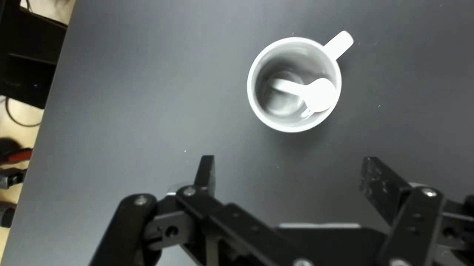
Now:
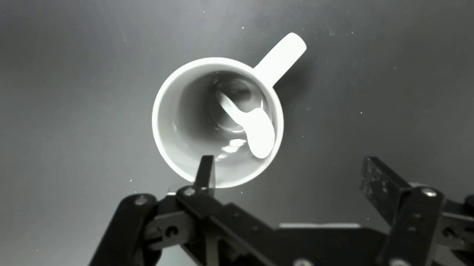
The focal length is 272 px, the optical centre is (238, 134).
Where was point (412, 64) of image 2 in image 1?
[420, 72]
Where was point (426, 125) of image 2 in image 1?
[430, 120]
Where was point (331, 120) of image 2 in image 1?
[356, 110]
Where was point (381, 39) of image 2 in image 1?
[398, 51]
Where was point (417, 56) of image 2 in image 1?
[424, 66]
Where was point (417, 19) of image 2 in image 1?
[425, 39]
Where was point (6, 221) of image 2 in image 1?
[65, 179]
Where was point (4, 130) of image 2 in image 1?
[82, 98]
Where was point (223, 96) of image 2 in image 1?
[279, 80]
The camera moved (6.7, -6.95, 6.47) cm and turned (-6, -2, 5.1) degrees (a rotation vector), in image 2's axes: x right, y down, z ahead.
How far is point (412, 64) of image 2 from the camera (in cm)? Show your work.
In image 1: (420, 72)
Lens distortion: small
Without the rotation = (420, 72) rotated by (6, 2, -5.1) degrees = (433, 22)
Shift in y = 22 − 64 = -42 px
Pixels from centre = 22 − 134 = -112 px
Depth = (focal length × move down − pixels from centre × move ahead) / shift = (272 × (-6.95) − (-112) × 6.47) / (-42) = (-1890.4 − (-724.64)) / (-42) = -1165.76 / (-42) = 27.8 cm
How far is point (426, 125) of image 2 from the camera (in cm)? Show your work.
In image 1: (430, 120)
Lens distortion: small
Without the rotation = (430, 120) rotated by (6, 2, -5.1) degrees = (444, 72)
Shift in y = 72 − 125 = -53 px
Pixels from centre = 72 − 134 = -62 px
Depth = (focal length × move down − pixels from centre × move ahead) / shift = (272 × (-6.95) − (-62) × 6.47) / (-53) = (-1890.4 − (-401.14)) / (-53) = -1489.26 / (-53) = 28.1 cm
